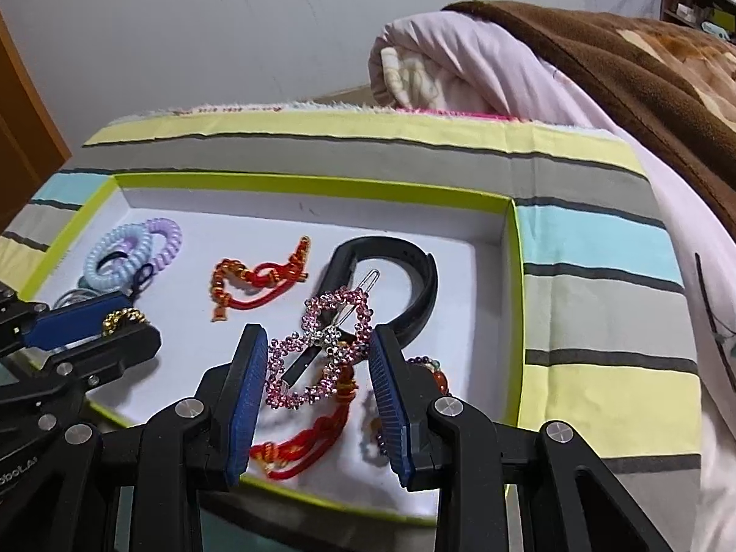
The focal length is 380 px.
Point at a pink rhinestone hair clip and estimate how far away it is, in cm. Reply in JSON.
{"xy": [339, 354], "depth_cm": 12.5}
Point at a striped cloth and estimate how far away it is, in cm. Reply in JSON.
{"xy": [610, 367], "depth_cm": 12.8}
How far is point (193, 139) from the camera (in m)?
0.34
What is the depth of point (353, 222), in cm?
21.9
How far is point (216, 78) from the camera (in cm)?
115.3
